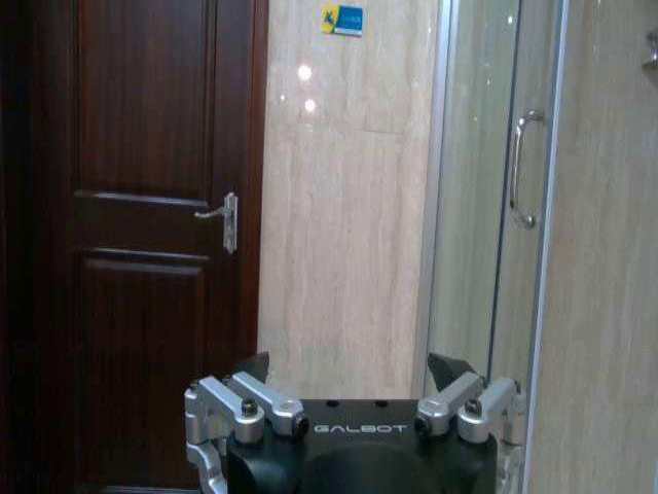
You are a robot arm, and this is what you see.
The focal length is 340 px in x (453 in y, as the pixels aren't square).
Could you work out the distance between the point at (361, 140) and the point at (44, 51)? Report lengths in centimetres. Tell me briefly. They're about 104.0 centimeters apart.
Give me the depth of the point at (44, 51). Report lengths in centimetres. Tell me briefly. About 105.7 centimeters from the camera.
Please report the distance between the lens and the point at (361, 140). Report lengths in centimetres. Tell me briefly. The depth is 105.1 centimeters.
